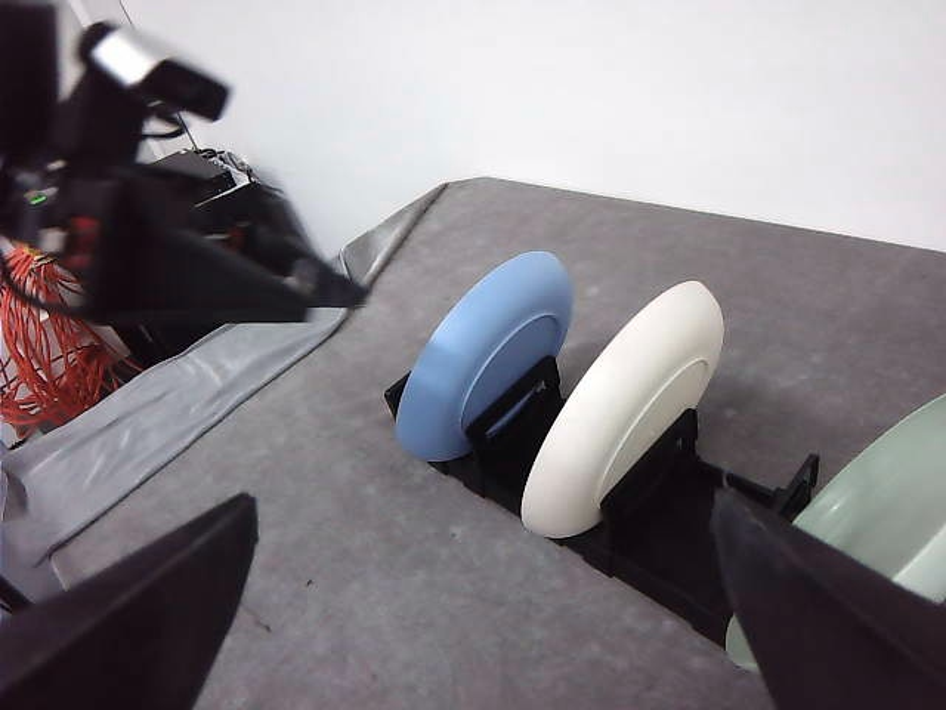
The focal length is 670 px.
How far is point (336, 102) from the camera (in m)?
1.317
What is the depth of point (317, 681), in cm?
47.0
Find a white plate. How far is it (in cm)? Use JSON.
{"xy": [652, 373], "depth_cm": 38.2}
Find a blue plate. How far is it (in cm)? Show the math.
Position in the image: (510, 321)
Edges: (401, 445), (562, 267)
Apparent size = sqrt((562 - 401)^2 + (445 - 267)^2) = 240 px
True size ≈ 18.4 cm
Depth = focal length * true size / apparent size = 670 * 18.4 / 240 = 51.4 cm
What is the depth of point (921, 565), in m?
0.267
